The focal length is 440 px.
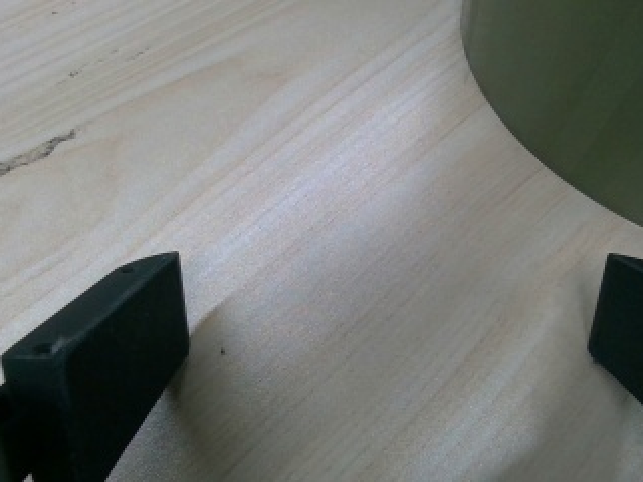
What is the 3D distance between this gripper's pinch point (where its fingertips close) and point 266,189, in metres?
0.039

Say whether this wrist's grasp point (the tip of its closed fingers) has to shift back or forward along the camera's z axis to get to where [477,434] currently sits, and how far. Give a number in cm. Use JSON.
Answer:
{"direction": "back", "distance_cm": 2.5}

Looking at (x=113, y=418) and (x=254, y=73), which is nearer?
(x=113, y=418)

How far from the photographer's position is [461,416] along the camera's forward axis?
0.090 meters

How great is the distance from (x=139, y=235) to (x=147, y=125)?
3.7 centimetres

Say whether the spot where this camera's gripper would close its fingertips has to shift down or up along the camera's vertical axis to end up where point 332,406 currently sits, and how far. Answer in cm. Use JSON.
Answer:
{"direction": "down", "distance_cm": 2.8}

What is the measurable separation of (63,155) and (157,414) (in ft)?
0.261

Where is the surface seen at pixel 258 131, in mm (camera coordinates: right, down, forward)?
(-18, -32, 128)

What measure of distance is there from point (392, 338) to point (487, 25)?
89 mm

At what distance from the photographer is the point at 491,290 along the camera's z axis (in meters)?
0.102

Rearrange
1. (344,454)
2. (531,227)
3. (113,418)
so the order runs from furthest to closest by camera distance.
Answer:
1. (531,227)
2. (344,454)
3. (113,418)

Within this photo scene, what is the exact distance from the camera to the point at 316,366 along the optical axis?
0.097 m

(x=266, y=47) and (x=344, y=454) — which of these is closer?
(x=344, y=454)

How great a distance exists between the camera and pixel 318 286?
0.105 meters

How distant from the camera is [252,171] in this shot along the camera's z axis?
12.2cm

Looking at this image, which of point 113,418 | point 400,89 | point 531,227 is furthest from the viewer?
point 400,89

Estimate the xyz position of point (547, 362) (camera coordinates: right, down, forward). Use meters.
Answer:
(0.050, 0.027, 0.094)

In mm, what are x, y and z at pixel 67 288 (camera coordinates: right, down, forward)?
(-61, 11, 109)

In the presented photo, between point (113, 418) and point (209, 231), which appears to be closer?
point (113, 418)

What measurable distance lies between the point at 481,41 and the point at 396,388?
10.0 cm

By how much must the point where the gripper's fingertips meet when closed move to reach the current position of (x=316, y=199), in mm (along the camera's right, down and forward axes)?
(-18, -18, 4)

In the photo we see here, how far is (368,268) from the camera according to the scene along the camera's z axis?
106 millimetres

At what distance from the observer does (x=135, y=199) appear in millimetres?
120

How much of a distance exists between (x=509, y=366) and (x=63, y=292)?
0.346ft

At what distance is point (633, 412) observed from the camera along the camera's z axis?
88mm

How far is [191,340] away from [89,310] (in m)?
0.037

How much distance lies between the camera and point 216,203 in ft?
0.386
